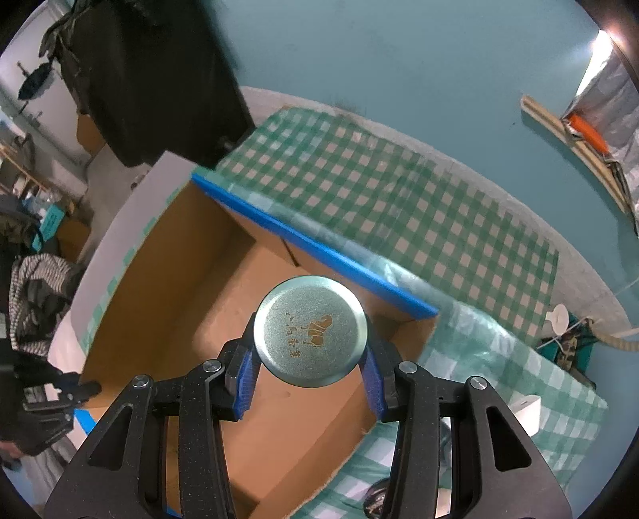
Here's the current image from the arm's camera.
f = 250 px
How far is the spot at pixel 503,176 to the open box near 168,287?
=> about 812 mm
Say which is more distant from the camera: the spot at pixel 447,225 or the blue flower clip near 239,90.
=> I don't see the blue flower clip anywhere in the frame.
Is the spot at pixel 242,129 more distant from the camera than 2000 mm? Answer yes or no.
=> no
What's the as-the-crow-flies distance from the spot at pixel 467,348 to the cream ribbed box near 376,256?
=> I can't see the cream ribbed box here.
